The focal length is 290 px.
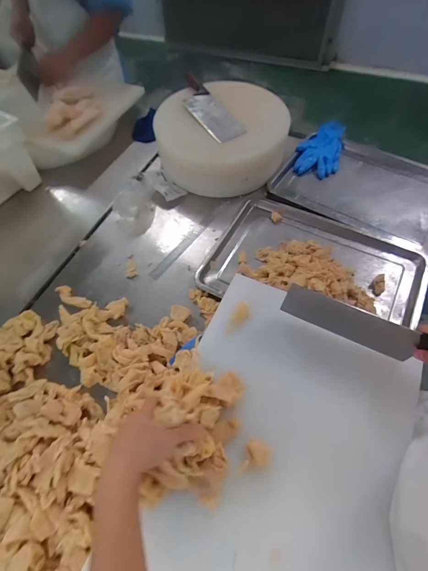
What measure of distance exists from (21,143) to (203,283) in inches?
25.37

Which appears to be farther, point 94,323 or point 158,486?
point 94,323

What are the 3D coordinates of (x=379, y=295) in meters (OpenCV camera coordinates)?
(0.388, 0.023, 0.681)

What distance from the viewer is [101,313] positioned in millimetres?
676

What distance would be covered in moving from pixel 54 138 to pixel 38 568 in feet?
3.323

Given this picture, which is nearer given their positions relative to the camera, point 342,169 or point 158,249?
point 158,249

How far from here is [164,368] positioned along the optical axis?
537mm

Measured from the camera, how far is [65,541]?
1.437 ft

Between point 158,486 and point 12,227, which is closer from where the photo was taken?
point 158,486

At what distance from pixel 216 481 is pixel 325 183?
86.4 centimetres

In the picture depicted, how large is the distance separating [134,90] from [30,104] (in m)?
0.373

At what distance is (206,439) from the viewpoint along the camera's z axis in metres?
0.445

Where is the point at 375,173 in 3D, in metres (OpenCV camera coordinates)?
(0.535, -0.370, 0.959)

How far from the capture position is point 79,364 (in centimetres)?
61.3

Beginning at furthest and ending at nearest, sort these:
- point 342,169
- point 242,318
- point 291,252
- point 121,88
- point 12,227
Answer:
point 121,88
point 342,169
point 12,227
point 291,252
point 242,318

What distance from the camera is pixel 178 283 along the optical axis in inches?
28.75

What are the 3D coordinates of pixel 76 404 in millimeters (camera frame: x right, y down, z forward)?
(-266, 231, 562)

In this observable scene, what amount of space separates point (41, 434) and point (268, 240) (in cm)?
67.5

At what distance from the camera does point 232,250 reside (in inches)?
30.40

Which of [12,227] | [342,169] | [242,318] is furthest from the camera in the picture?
[342,169]

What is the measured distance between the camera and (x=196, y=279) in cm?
71.0

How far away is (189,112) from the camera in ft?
2.901

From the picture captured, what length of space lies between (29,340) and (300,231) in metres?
0.721
